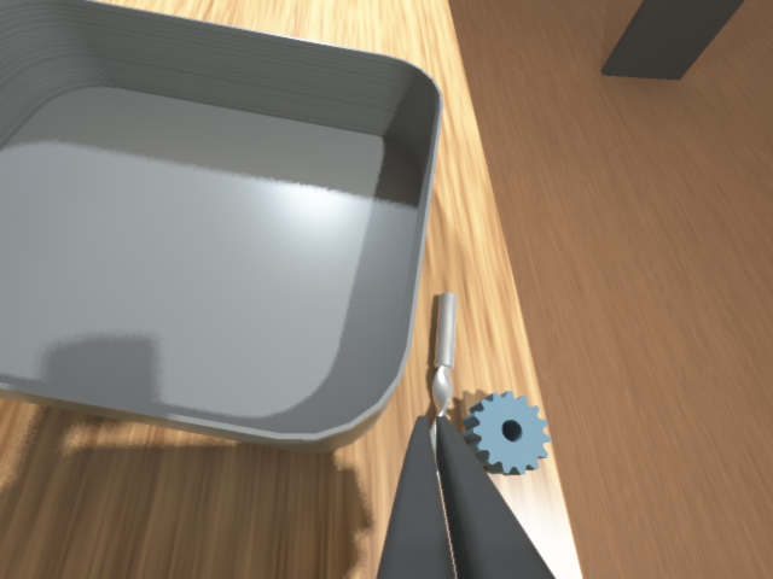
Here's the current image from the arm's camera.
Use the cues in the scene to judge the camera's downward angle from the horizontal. 62°.
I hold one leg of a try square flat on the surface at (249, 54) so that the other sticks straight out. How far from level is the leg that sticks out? 0°.
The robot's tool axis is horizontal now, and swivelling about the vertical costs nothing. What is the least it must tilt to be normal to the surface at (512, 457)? 90°.
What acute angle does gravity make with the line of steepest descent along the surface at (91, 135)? 90°.
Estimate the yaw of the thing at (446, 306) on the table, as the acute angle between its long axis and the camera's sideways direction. 82°.
